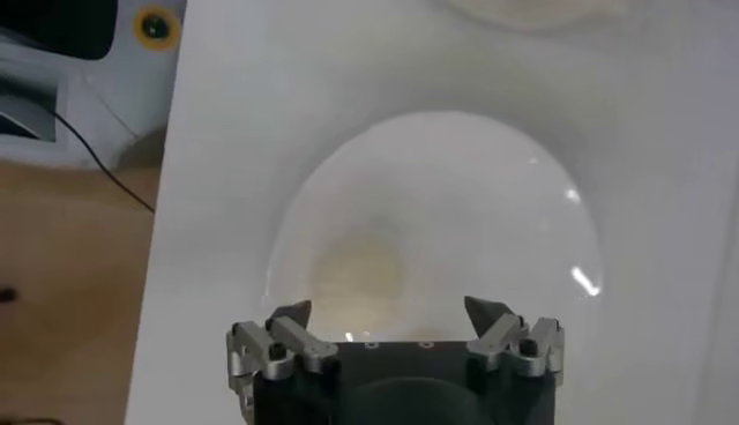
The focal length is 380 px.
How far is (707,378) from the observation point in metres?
0.424

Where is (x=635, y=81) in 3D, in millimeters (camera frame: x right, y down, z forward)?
(274, -143, 391)

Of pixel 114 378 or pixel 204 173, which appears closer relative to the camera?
pixel 204 173

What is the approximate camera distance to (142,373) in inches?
12.22

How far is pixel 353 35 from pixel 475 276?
246 millimetres

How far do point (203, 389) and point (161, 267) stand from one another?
0.110m

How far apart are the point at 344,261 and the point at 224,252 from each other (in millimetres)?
102

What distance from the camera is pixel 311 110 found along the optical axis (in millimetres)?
328

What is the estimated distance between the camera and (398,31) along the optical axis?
340mm

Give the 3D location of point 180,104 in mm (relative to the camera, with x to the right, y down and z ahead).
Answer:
(-156, -94, 308)

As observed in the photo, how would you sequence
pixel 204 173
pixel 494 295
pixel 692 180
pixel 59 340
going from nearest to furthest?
pixel 204 173 < pixel 494 295 < pixel 692 180 < pixel 59 340

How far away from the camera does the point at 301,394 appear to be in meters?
0.138

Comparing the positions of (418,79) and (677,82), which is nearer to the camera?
(418,79)

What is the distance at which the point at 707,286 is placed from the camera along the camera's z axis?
1.383ft

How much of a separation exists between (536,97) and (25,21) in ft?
2.921

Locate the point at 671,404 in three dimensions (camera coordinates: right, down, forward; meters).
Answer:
(0.334, 0.207, 0.421)

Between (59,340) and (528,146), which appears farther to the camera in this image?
(59,340)

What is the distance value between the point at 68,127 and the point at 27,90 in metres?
0.091

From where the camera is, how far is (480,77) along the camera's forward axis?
1.174ft

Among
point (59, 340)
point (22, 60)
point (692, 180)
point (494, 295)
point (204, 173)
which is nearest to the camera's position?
point (204, 173)

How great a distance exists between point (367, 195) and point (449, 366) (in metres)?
0.202

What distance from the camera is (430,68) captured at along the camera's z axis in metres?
0.348

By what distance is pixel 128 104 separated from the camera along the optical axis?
758 mm
